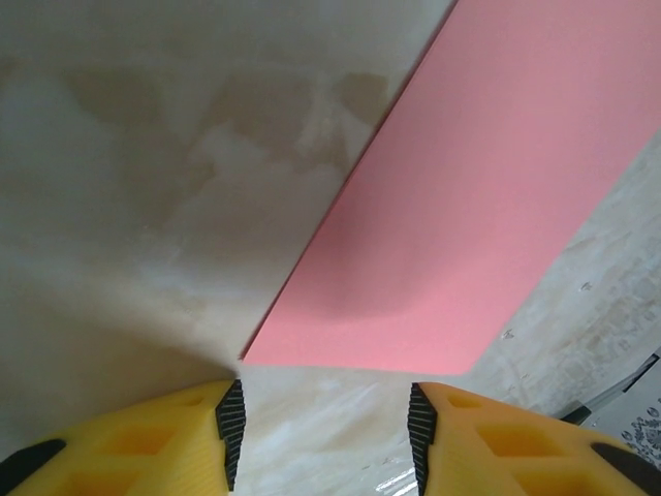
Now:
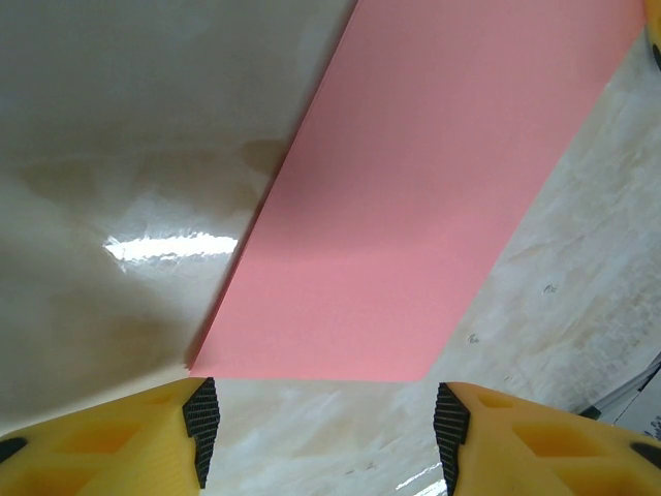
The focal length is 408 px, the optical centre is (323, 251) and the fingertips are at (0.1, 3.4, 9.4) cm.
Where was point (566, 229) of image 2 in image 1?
[619, 224]
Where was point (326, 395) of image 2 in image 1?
[363, 388]
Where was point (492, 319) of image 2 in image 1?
[529, 315]
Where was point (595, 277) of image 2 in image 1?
[626, 277]
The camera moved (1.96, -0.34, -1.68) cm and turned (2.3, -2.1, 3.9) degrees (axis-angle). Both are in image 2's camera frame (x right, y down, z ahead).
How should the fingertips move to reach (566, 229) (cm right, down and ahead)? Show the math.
In image 1: (619, 224)
Lens distortion: small
With the camera's turn undone = (619, 224) rotated by (-2.3, 2.1, -3.9) degrees = (639, 219)
Parallax in x = 639 - 566 = 73 px
Pixels from centre = 639 - 323 = 316 px
Depth = (focal length * move right - pixels from centre * move ahead) / parallax = (408 * 1.96 - 316 * (-1.68)) / 73 = (799.68 - (-530.88)) / 73 = 1330.56 / 73 = 18.2 cm
Right of the camera ≈ 11.0 cm
Down from the camera ≈ -1.0 cm
Offset = (right, down, depth) - fingertips = (11.0, -1.0, 18.2) - (0.1, 3.4, 9.4) = (10.9, -4.4, 8.8) cm
Between the fingers? no
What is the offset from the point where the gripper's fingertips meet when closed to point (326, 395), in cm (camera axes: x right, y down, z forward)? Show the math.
In image 1: (363, 388)
Lens distortion: small
With the camera's turn undone = (363, 388) rotated by (-2.3, 2.1, -3.9) degrees = (389, 404)
Parallax in x = 389 - 326 = 63 px
Pixels from centre = 389 - 323 = 66 px
Depth = (focal length * move right - pixels from centre * move ahead) / parallax = (408 * 1.96 - 66 * (-1.68)) / 63 = (799.68 - (-110.88)) / 63 = 910.56 / 63 = 14.5 cm
Right of the camera = (x - centre x) * depth / focal length = (326 - 323) * 14.5 / 408 = 0.1 cm
Down from the camera = (y - centre y) * depth / focal length = (395 - 251) * 14.5 / 408 = 5.1 cm
Offset = (right, down, depth) - fingertips = (0.1, 5.1, 14.5) - (0.1, 3.4, 9.4) = (0.0, 1.7, 5.1) cm
Between the fingers? no
